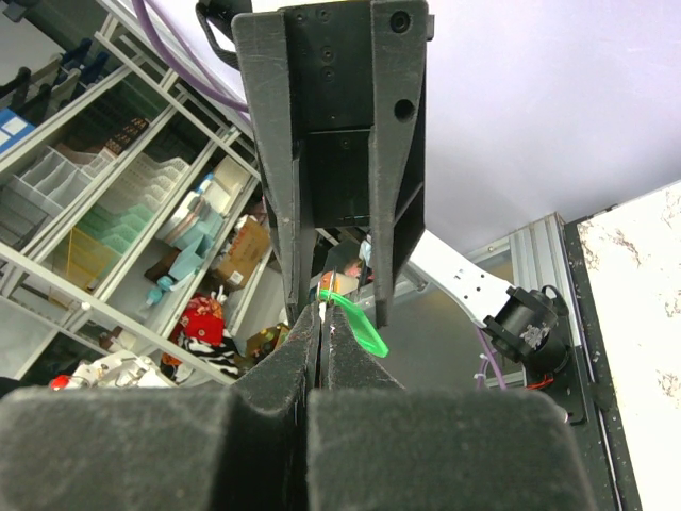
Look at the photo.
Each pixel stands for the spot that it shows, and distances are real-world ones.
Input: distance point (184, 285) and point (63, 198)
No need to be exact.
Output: 682 mm
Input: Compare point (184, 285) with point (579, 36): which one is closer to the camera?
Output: point (579, 36)
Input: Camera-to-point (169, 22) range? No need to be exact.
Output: 644 mm
